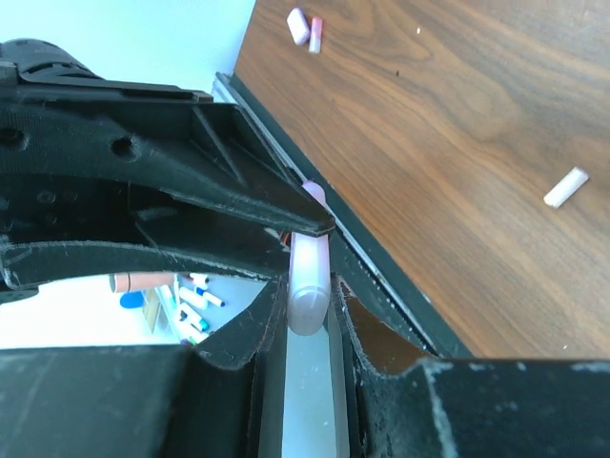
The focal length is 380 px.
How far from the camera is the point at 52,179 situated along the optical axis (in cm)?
14.0

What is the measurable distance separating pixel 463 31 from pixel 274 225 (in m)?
0.297

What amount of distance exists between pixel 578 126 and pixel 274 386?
0.303 meters

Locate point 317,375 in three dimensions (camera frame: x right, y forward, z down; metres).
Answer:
(0.007, 0.512, 0.192)

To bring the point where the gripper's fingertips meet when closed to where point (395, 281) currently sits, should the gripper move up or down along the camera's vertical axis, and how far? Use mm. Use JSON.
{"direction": "down", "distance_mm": 34}

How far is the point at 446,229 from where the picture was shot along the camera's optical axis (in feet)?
1.175

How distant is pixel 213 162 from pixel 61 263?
7.1cm

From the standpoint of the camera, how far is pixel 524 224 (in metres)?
0.304

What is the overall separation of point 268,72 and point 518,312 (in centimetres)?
45.7

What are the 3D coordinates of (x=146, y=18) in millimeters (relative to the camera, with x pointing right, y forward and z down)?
(-240, 534, -312)

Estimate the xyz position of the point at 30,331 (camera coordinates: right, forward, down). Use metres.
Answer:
(-1.669, 2.193, 0.572)

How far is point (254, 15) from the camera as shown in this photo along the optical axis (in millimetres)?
570

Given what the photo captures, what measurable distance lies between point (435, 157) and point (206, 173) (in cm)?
28.0

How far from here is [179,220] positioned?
171 millimetres

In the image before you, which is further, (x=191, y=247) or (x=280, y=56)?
(x=280, y=56)

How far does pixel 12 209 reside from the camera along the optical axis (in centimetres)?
13.7

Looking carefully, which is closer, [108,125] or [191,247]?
[108,125]

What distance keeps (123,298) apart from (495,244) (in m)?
2.503

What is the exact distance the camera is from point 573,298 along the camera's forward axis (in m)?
0.282

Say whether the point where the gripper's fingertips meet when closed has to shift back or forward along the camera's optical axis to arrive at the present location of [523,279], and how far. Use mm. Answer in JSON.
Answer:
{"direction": "forward", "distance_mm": 159}

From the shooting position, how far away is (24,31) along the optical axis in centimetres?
47.4

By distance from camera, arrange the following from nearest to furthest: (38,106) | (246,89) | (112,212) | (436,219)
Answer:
(38,106)
(112,212)
(436,219)
(246,89)

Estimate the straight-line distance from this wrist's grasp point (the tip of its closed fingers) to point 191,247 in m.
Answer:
0.052

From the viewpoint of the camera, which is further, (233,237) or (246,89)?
(246,89)

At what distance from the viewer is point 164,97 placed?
0.502 ft

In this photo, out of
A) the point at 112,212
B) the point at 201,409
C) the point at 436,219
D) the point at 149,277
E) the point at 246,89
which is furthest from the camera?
the point at 149,277

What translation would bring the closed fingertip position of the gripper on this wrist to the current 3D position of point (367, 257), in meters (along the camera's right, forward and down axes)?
(0.065, 0.288, 0.008)
